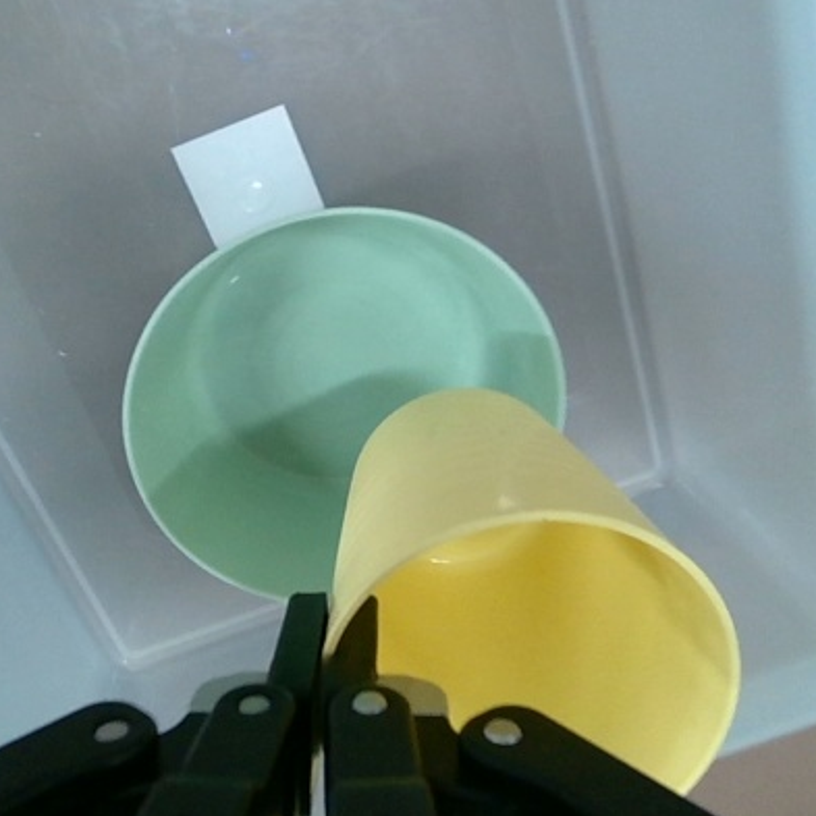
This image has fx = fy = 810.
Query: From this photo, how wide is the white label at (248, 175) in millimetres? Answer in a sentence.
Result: The breadth of the white label at (248, 175) is about 35mm.
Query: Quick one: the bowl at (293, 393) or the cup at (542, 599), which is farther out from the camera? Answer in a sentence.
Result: As for the cup at (542, 599) and the bowl at (293, 393), the farther away is the bowl.
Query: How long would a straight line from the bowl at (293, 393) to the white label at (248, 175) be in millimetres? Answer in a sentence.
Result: The estimated distance from the white label at (248, 175) to the bowl at (293, 393) is 72mm.
